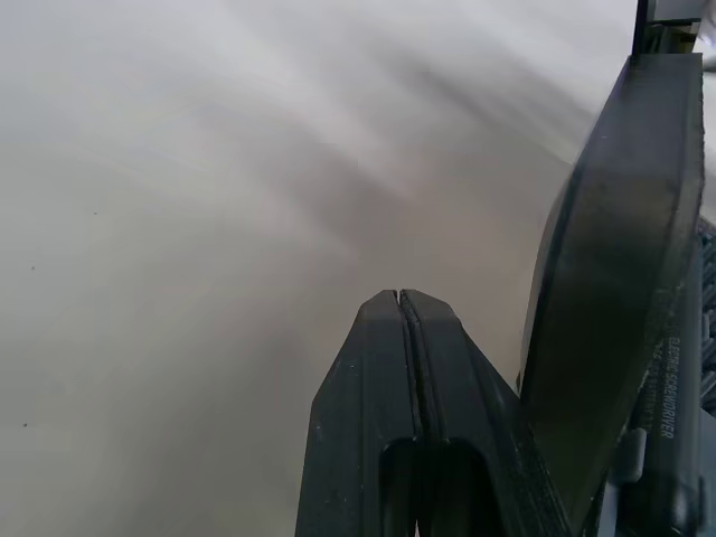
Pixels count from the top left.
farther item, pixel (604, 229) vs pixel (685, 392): pixel (685, 392)
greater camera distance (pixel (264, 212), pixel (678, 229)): pixel (264, 212)
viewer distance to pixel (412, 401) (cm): 6
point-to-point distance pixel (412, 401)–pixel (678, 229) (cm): 5
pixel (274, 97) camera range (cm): 16
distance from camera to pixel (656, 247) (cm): 7
